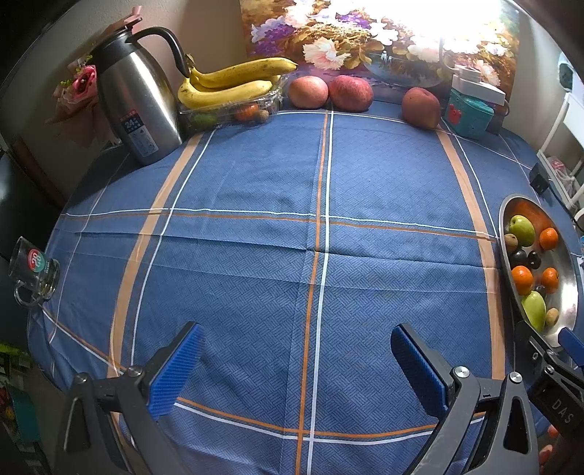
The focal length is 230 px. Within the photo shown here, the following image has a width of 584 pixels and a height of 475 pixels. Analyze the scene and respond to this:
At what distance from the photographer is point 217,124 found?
1.093 feet

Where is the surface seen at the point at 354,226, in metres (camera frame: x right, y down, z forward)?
(0.062, -0.032, 0.231)

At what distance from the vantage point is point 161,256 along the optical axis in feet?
0.771

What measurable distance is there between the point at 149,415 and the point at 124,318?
0.753 feet

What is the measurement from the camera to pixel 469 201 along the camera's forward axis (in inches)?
9.20

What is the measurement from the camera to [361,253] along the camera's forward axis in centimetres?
21.8

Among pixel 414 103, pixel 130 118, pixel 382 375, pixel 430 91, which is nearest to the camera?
pixel 382 375

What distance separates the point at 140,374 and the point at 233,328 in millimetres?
136

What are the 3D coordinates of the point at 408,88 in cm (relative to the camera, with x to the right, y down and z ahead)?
(22.9, -34.3, 31.4)

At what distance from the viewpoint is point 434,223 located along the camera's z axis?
226 millimetres

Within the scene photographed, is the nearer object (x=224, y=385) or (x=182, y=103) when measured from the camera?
(x=224, y=385)

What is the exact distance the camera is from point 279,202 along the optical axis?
0.252m

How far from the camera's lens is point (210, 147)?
1.038ft

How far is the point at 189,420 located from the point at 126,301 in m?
0.158

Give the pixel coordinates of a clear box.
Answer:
(234, 110)

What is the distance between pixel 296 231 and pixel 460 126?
39.6cm

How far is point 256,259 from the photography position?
0.223 metres

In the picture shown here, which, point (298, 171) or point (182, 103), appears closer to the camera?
point (298, 171)
